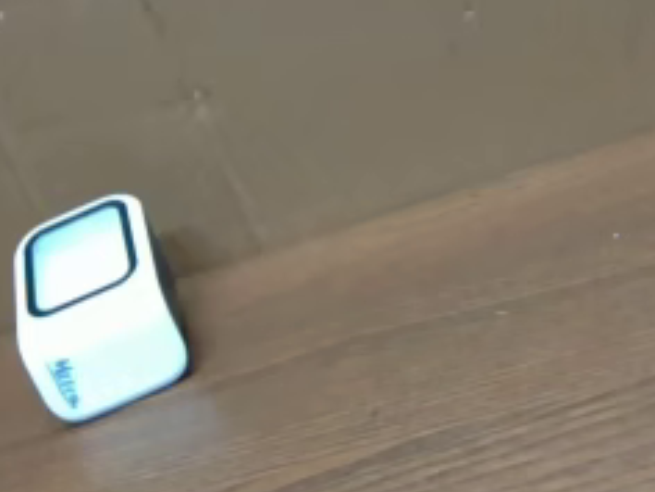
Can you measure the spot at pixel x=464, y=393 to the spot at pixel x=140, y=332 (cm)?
20.0 cm.
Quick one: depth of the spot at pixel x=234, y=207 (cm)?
65.6 cm.
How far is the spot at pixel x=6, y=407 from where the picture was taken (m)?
0.600 m.
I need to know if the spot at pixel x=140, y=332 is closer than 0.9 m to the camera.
Yes.
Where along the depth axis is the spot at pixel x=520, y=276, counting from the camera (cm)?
49.6 cm.
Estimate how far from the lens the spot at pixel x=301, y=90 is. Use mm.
610 mm.
